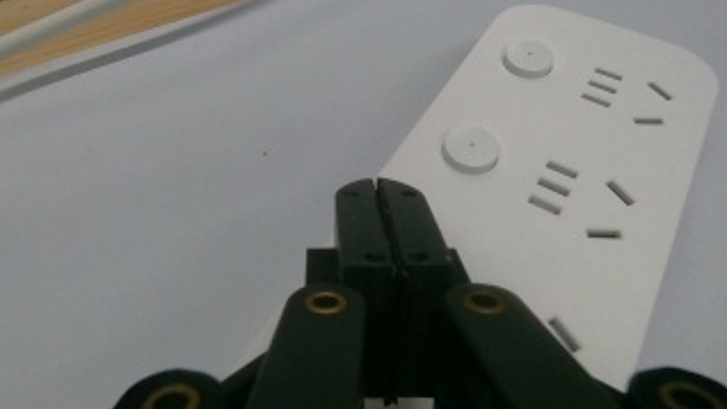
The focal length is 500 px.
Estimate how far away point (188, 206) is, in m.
0.16
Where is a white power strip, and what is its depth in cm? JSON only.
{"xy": [547, 151], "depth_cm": 12.8}
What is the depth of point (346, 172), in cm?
16.6
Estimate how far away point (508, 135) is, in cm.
13.2
